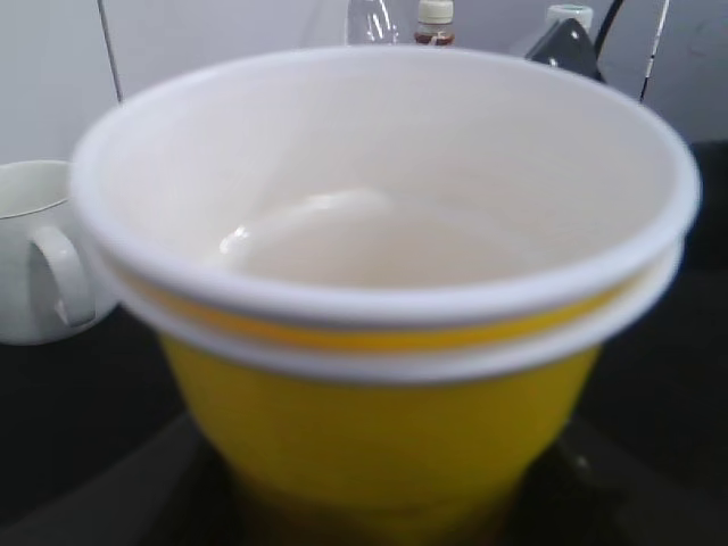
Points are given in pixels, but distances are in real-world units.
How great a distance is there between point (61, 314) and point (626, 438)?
0.32m

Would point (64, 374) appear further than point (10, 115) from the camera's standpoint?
No

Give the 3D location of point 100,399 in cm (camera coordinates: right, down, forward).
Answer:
(-14.3, 7.9, 30.6)

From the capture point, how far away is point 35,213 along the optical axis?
314 millimetres

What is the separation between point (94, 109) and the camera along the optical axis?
517mm

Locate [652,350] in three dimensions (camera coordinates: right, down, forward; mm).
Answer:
(175, 59, 342)

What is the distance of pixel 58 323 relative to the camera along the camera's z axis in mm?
341

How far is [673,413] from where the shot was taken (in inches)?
11.85

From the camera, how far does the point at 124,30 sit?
51.4 centimetres

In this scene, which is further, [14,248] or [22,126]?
[22,126]

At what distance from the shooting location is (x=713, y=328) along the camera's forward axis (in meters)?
0.36

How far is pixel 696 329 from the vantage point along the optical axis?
36.0 cm

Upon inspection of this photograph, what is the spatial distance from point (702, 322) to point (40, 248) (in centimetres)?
40.4

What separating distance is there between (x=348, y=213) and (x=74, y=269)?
0.26 m

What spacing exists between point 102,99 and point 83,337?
268 millimetres

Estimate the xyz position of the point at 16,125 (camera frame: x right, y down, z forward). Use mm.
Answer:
(-289, -107, 470)

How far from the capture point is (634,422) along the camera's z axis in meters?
0.29

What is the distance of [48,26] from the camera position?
0.46 m

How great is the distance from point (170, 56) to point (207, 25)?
52mm

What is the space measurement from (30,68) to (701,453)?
54.1 centimetres

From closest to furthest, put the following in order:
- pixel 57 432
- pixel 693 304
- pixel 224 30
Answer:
pixel 57 432 < pixel 693 304 < pixel 224 30

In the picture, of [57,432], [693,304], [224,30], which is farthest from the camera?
[224,30]
